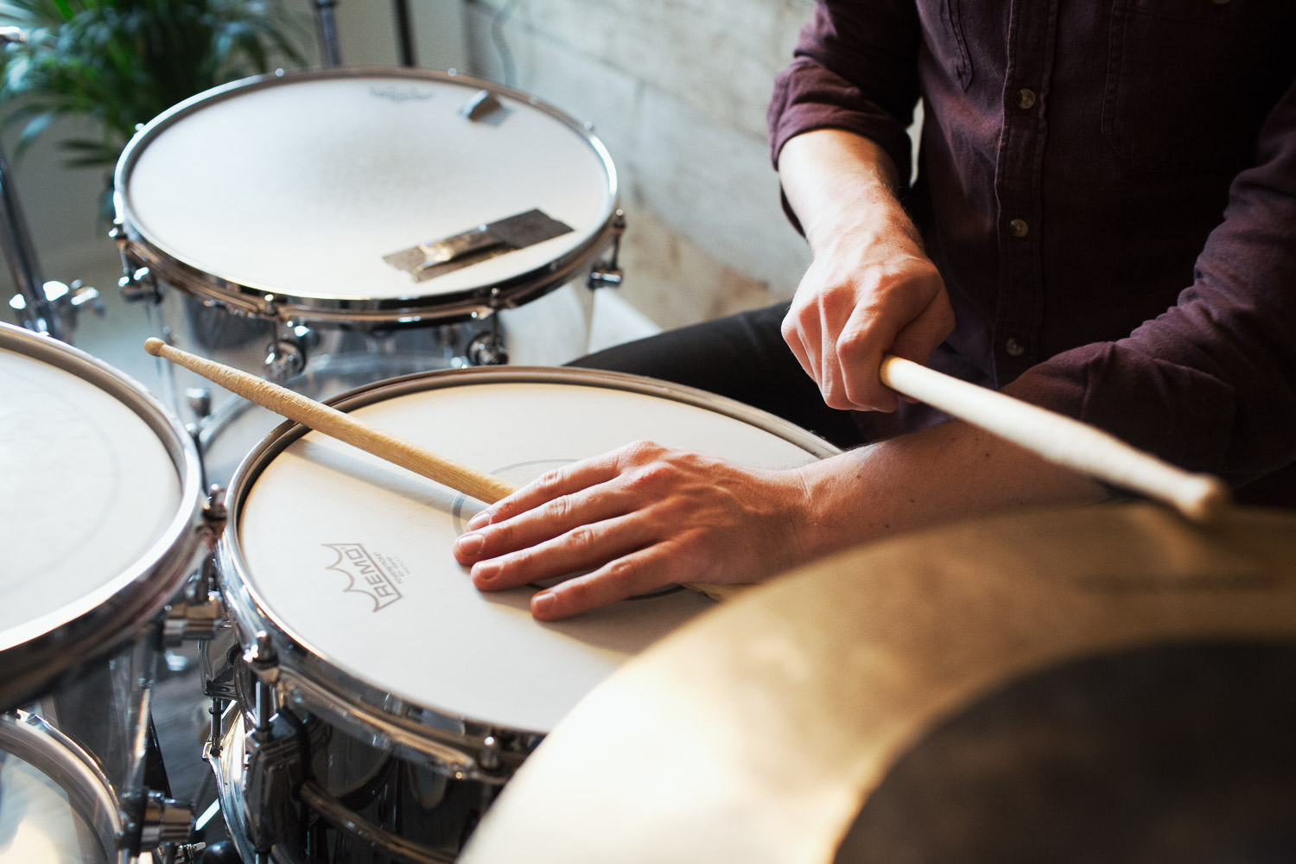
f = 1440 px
Please estimate the real-world length of the drum shell at 355,301, taking its longest visible dimension.
A) 36.1 centimeters B) 61.1 centimeters C) 103.3 centimeters D) 21.4 centimeters
=> A
Looking at the drumstick at 357,435, how wide is it? Report lengths in centimeters.
=> 1.3 centimeters.
